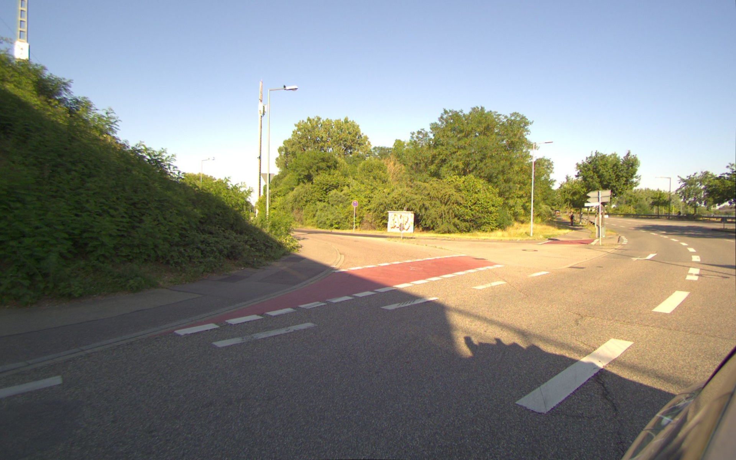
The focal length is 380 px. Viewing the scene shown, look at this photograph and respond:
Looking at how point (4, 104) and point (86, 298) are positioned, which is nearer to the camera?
point (86, 298)

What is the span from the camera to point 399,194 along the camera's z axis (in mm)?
39532

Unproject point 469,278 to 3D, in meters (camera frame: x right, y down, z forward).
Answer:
(2.78, 1.33, 9.90)

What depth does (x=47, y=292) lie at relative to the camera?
6310 millimetres

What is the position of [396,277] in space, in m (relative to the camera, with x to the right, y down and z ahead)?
(0.89, 1.30, 9.93)

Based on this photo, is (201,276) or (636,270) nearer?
(201,276)

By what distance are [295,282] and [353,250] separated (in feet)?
24.9

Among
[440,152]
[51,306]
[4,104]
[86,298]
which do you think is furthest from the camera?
[440,152]

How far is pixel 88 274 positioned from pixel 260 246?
5.62m

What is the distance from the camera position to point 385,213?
39365mm

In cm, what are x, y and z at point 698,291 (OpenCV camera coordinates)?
(742, 141, 842)

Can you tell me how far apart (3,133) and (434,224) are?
3282cm

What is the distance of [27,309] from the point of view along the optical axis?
574 centimetres

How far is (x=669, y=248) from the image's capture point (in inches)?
797

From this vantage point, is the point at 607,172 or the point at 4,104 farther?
the point at 607,172

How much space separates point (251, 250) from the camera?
11.1 metres

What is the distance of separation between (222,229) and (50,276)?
6.86 meters

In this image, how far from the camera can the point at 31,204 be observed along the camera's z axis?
705cm

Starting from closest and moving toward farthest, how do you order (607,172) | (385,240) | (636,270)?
1. (636,270)
2. (385,240)
3. (607,172)

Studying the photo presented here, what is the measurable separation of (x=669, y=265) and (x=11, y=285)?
57.3ft

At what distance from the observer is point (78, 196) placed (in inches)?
300

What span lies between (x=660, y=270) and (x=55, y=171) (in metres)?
16.8

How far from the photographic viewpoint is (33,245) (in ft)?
20.9
